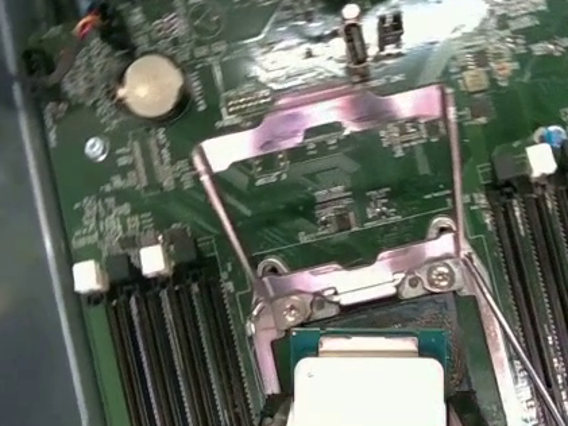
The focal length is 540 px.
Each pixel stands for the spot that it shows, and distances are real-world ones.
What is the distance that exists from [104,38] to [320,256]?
0.311ft

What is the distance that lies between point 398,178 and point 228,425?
0.307 ft

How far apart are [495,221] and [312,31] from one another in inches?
3.31

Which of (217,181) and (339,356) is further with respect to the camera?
(217,181)

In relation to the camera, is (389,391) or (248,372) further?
(248,372)

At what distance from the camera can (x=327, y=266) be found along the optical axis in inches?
6.58

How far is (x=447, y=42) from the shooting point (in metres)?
0.165

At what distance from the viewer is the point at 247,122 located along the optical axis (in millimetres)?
174

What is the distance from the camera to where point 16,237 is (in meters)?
0.163

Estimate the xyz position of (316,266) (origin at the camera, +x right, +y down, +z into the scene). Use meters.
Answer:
(0.010, 0.017, 0.169)

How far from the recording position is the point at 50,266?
0.573 ft

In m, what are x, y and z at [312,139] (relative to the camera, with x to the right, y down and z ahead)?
(0.009, -0.024, 0.171)

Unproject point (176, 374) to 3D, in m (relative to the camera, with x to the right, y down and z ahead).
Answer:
(-0.033, 0.050, 0.173)

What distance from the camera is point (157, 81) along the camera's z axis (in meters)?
0.172

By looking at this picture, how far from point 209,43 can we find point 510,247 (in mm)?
116

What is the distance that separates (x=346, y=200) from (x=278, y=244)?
26 mm

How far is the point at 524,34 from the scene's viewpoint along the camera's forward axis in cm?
16.1

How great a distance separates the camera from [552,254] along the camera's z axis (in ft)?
0.514

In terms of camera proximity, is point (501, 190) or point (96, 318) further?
point (96, 318)

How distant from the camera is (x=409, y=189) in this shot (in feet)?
0.545

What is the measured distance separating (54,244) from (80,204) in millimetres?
15
